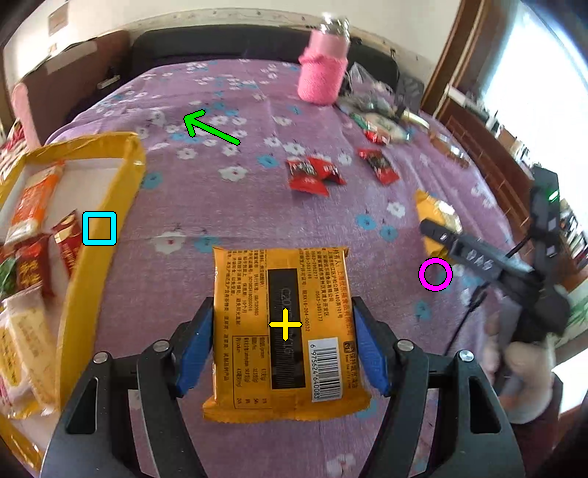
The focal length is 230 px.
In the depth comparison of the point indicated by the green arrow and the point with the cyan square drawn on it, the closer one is the point with the cyan square drawn on it.
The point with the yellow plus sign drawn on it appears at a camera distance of 97 mm.
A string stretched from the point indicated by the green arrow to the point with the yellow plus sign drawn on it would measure 299 mm.
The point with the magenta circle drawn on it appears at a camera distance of 195 mm.
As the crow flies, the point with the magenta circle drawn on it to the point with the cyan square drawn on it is 300 mm.
